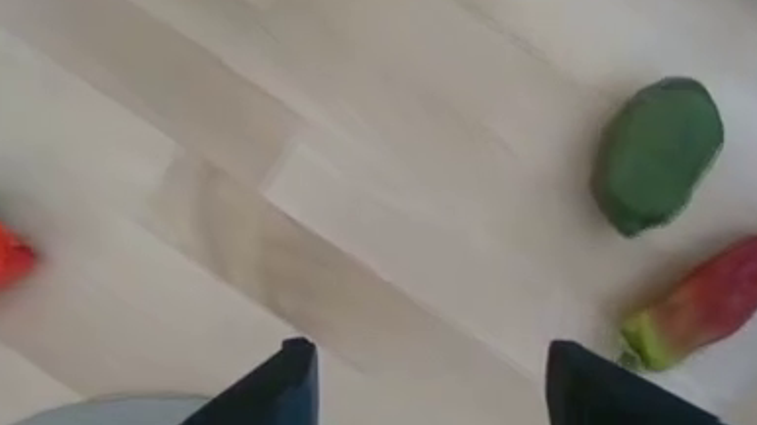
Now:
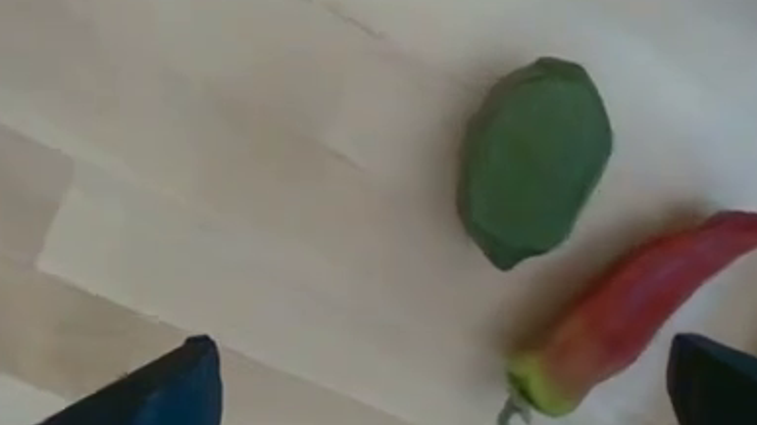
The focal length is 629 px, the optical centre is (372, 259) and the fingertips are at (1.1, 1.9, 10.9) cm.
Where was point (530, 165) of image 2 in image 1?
[655, 149]
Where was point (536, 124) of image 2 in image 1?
[662, 115]
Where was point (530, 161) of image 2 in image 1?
[656, 146]
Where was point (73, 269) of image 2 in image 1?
[287, 201]
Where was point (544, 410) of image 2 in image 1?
[650, 364]
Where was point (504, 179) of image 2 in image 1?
[634, 159]
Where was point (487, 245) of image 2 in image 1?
[614, 214]
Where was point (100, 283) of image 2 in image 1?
[305, 214]
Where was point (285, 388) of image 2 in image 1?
[432, 326]
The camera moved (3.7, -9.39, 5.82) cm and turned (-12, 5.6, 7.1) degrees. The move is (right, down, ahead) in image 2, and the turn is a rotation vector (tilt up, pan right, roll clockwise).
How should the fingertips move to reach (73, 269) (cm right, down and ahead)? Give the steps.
Same point in image 1: (287, 201)
Lens distortion: small
Corrected for the turn = (287, 201) rotated by (12, -5.6, -7.1) degrees = (203, 77)
Disparity in y = 77 − 269 = -192 px
Pixels from centre = 77 − 259 = -182 px
Depth = (focal length × move down − pixels from centre × move ahead) ÷ disparity = (629 × (-9.39) − (-182) × 5.82) ÷ (-192) = (-5906.31 − (-1059.24)) ÷ (-192) = -4847.07 ÷ (-192) = 25.2 cm
Right of the camera = (x − centre x) × depth ÷ focal length = (73 − 372) × 25.2 ÷ 629 = -12.0 cm
Down from the camera = (y − centre y) × depth ÷ focal length = (269 − 259) × 25.2 ÷ 629 = 0.4 cm
Offset = (right, down, depth) − fingertips = (-12.0, 0.4, 25.2) − (1.1, 1.9, 10.9) = (-13.1, -1.5, 14.3) cm
Between the fingers? no
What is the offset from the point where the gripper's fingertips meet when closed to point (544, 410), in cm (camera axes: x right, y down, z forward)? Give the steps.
Same point in image 1: (650, 364)
Lens distortion: small
Corrected for the turn = (650, 364) rotated by (12, -5.6, -7.1) degrees = (580, 200)
Disparity in y = 200 − 410 = -210 px
Pixels from centre = 200 − 259 = -59 px
Depth = (focal length × move down − pixels from centre × move ahead) ÷ disparity = (629 × (-9.39) − (-59) × 5.82) ÷ (-210) = (-5906.31 − (-343.38)) ÷ (-210) = -5562.93 ÷ (-210) = 26.5 cm
Right of the camera = (x − centre x) × depth ÷ focal length = (544 − 372) × 26.5 ÷ 629 = 7.2 cm
Down from the camera = (y − centre y) × depth ÷ focal length = (410 − 259) × 26.5 ÷ 629 = 6.4 cm
Offset = (right, down, depth) − fingertips = (7.2, 6.4, 26.5) − (1.1, 1.9, 10.9) = (6.1, 4.5, 15.6) cm
Between the fingers? no
